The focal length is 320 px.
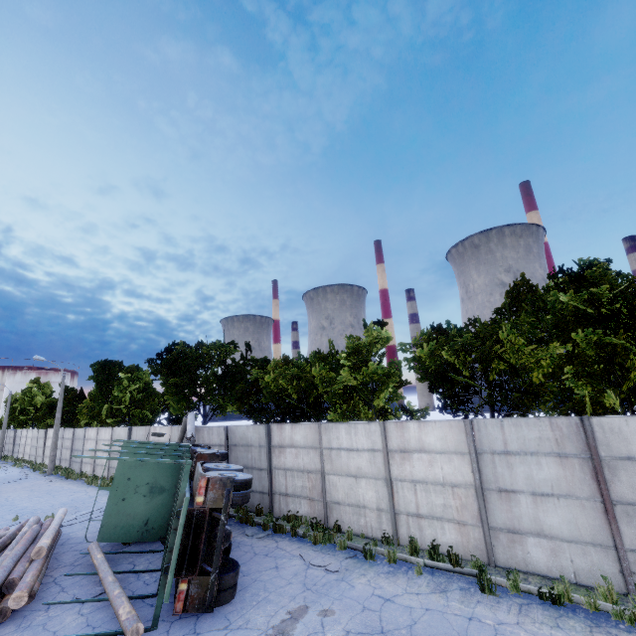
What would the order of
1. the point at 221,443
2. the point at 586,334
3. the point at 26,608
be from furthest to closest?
the point at 221,443
the point at 586,334
the point at 26,608

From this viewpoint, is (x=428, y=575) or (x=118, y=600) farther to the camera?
(x=428, y=575)

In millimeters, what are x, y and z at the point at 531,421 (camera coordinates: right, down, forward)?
(5818, 2834, 8680)

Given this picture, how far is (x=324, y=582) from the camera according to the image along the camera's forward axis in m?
8.26

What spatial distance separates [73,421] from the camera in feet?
142

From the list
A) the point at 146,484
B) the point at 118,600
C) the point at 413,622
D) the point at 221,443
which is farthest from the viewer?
the point at 221,443

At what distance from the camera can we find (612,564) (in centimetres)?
716

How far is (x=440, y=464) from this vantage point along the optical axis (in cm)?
967

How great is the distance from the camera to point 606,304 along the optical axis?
10.0 m

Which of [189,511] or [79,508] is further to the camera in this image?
[79,508]

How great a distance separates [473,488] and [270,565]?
630cm

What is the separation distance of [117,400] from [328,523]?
23568 millimetres

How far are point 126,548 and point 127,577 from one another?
229 centimetres

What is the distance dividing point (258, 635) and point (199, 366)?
16592mm

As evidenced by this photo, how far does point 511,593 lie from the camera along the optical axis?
287 inches

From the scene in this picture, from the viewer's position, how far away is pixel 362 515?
10.9m

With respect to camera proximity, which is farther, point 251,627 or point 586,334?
point 586,334

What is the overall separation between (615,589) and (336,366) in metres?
11.3

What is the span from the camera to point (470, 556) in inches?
347

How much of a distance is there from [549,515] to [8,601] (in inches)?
517

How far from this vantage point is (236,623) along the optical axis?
6.92 meters

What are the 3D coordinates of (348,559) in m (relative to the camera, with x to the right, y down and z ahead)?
(0.89, 7.12, 9.36)

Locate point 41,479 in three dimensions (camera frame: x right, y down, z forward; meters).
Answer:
(-22.52, 13.14, 25.88)
